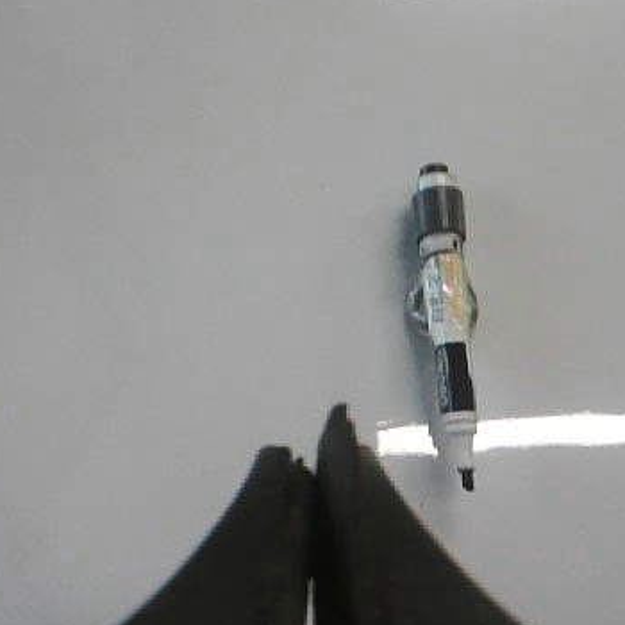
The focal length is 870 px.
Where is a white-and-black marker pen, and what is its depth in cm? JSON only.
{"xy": [443, 299], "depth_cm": 36.0}
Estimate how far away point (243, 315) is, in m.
0.388
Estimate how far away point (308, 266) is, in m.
0.393
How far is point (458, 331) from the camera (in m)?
0.357
